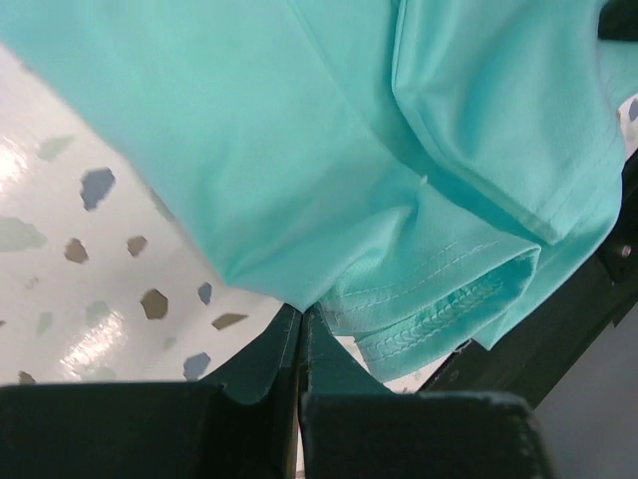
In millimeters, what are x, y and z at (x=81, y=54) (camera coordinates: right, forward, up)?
(-94, 147, 72)

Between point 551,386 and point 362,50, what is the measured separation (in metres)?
0.31

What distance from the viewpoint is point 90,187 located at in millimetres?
166

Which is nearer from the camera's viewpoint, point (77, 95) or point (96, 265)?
point (77, 95)

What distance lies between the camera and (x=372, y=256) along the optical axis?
14.6 centimetres

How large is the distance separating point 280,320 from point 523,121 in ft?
0.44

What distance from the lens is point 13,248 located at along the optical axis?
160mm

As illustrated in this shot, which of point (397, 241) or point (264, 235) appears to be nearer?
point (397, 241)

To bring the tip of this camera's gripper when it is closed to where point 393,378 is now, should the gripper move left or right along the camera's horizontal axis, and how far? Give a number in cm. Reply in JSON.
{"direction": "right", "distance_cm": 3.3}

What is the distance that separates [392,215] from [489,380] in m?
0.21

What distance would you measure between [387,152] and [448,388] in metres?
0.18

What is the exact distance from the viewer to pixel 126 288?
0.18 metres

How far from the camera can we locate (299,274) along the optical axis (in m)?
0.14

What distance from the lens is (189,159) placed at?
175 mm

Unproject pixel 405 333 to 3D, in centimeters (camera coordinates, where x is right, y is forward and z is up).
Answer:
(2.9, 14.0, -3.3)

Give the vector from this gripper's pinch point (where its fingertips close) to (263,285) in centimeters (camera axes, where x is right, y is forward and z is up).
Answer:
(-1.8, 1.8, 0.6)

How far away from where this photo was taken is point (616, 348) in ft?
1.17

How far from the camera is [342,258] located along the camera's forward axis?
0.468ft

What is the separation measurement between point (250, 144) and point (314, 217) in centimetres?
4.6

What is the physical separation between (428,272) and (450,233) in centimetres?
1.8

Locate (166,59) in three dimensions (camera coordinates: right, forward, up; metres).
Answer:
(-0.066, 0.160, 0.076)

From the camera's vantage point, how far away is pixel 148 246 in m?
0.18

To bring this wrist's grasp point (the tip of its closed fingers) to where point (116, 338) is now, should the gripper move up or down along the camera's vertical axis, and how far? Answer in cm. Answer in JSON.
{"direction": "down", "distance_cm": 2.2}

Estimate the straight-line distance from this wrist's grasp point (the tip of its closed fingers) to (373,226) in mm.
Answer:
41

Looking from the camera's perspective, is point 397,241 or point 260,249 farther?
point 260,249
